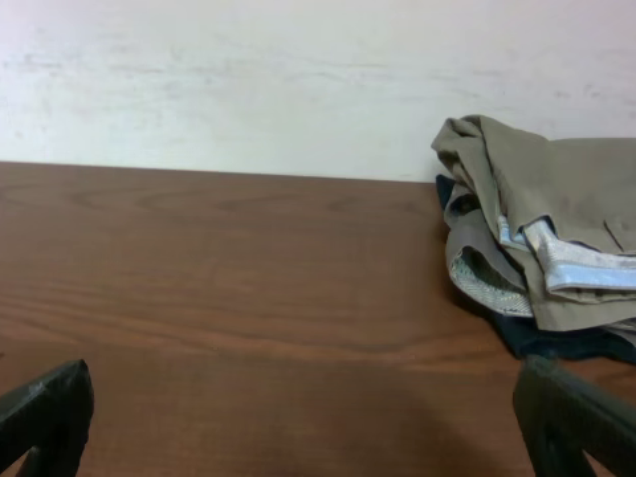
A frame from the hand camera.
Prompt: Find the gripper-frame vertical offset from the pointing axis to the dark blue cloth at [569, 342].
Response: Move the gripper 139 mm down.

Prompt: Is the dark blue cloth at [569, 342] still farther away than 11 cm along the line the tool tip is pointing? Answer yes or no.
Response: yes

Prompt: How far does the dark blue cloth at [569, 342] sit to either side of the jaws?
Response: 206 mm right, approximately.

